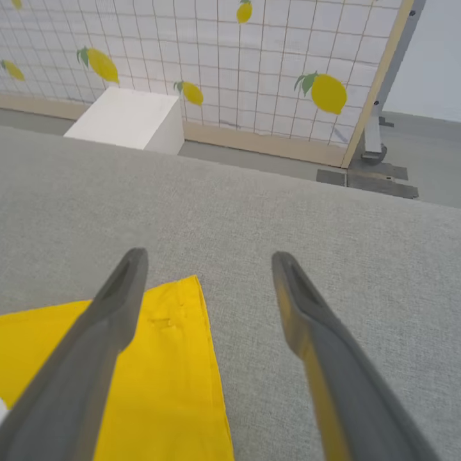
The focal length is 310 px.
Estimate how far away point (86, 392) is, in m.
0.064
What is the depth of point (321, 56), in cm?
65.1
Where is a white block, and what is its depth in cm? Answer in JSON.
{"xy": [130, 119], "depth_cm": 79.2}
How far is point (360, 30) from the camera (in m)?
0.592
